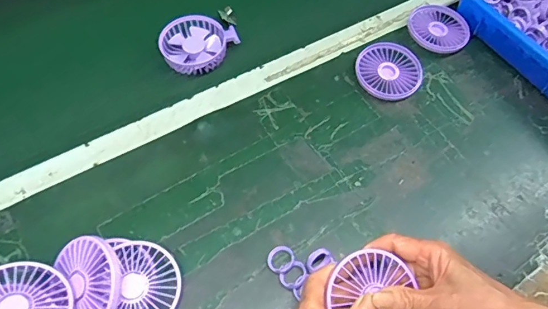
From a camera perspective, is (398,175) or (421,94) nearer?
(398,175)

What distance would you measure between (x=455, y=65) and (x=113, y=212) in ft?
1.565

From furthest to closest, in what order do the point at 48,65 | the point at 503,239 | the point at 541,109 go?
the point at 48,65
the point at 541,109
the point at 503,239

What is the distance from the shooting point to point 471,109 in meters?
0.554

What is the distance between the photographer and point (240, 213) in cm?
49.2

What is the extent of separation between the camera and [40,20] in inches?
31.74

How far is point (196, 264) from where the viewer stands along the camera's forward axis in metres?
0.466

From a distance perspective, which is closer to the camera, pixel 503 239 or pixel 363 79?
pixel 503 239

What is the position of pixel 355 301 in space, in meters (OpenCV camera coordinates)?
(0.073, 0.129, 0.390)

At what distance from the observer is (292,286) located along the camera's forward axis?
0.448m

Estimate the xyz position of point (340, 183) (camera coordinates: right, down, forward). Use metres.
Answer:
(0.078, 0.033, 0.507)

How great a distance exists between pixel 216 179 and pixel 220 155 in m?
0.031

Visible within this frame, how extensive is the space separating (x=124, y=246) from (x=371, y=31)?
1.410ft

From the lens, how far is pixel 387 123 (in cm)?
54.2

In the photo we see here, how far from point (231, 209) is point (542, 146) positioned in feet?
1.299

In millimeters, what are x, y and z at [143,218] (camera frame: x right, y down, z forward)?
(-140, 68, 487)

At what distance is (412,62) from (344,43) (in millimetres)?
100

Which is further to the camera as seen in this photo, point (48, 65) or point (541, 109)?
point (48, 65)

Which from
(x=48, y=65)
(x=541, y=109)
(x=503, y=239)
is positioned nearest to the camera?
(x=503, y=239)

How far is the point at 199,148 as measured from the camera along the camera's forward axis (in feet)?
1.720

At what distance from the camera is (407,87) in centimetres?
56.1

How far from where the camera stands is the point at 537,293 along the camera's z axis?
0.453m

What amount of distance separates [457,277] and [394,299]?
59 millimetres
